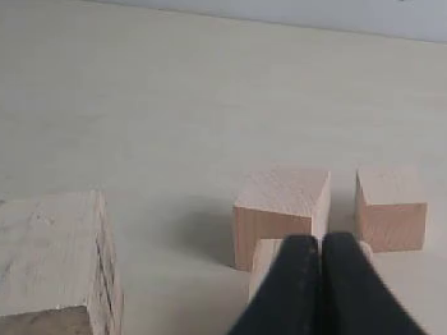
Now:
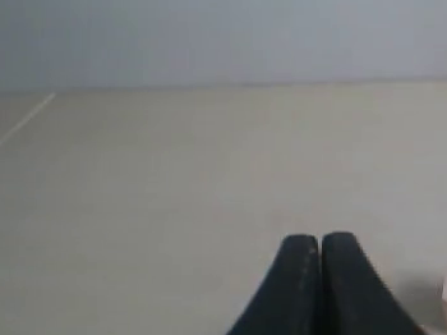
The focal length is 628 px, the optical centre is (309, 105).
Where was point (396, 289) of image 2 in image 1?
[178, 212]
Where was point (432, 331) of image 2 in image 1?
[210, 262]
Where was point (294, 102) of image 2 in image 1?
[115, 22]
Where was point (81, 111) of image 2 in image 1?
out of view
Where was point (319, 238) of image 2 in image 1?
[95, 147]
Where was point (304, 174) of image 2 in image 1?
[101, 86]
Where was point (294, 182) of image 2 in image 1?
[85, 91]
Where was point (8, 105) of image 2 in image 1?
out of view
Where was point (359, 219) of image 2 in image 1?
[155, 136]
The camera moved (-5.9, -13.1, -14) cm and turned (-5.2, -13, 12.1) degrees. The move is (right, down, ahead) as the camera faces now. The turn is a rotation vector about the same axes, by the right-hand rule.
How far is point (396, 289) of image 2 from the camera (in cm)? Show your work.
Match in image 1: (178, 212)
Lens distortion: small
Corrected for the turn = (178, 212) rotated by (5.2, 13, -12.1) degrees = (341, 162)
Parallax in y = 162 - 289 = -127 px
Pixels from centre = 162 - 105 = 57 px
Depth = (focal length × move down - pixels from centre × move ahead) / parallax = (628 × (-13.1) - 57 × (-14)) / (-127) = (-8226.8 - (-798)) / (-127) = -7428.8 / (-127) = 58.5 cm
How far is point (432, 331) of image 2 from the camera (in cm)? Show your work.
Match in image 1: (210, 262)
Lens distortion: small
Corrected for the turn = (210, 262) rotated by (5.2, 13, -12.1) degrees = (381, 204)
Parallax in y = 204 - 331 = -127 px
Pixels from centre = 204 - 105 = 99 px
Depth = (focal length × move down - pixels from centre × move ahead) / parallax = (628 × (-13.1) - 99 × (-14)) / (-127) = (-8226.8 - (-1386)) / (-127) = -6840.8 / (-127) = 53.9 cm
